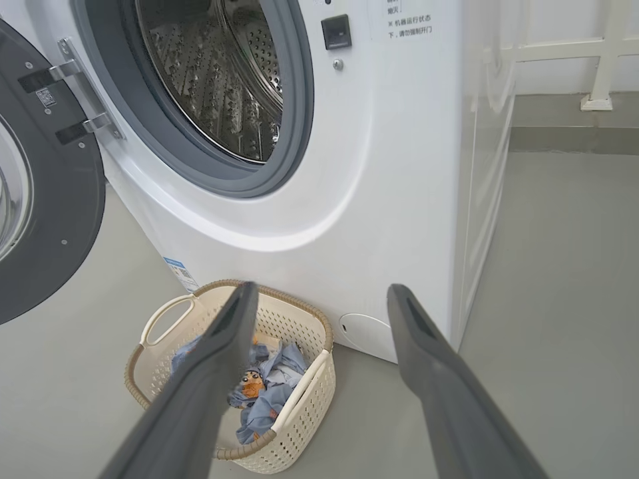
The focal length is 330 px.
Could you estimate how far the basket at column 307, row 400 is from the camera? Approx. 361 mm.
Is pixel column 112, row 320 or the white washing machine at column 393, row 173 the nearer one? The white washing machine at column 393, row 173.
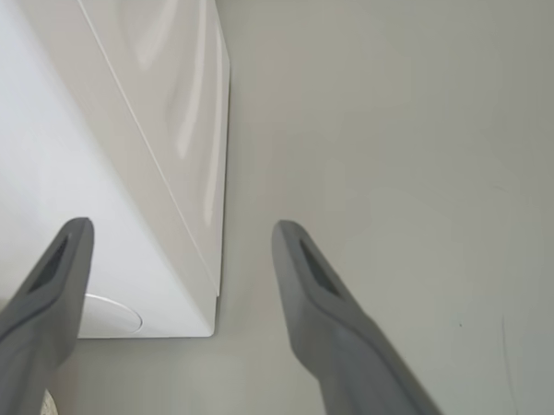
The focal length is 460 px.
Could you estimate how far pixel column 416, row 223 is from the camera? Approx. 473 mm.
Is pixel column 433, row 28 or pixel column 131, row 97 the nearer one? Pixel column 131, row 97.
